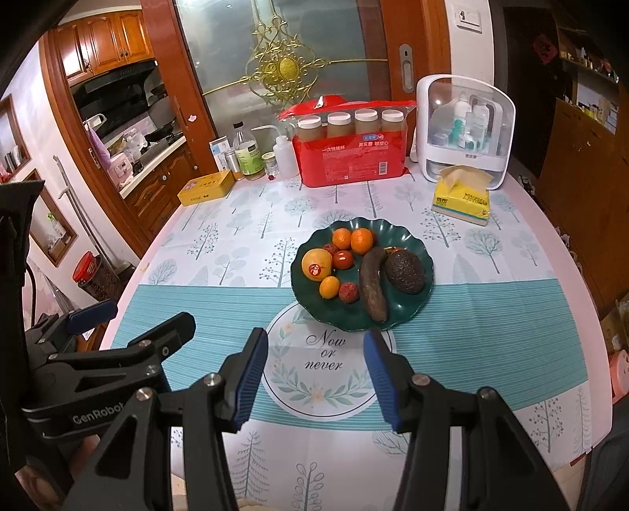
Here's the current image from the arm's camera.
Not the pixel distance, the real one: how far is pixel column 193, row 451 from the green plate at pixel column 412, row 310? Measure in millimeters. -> 331 mm.
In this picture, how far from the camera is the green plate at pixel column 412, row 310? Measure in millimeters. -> 327 mm.
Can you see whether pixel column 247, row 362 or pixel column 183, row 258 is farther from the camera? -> Pixel column 183, row 258.
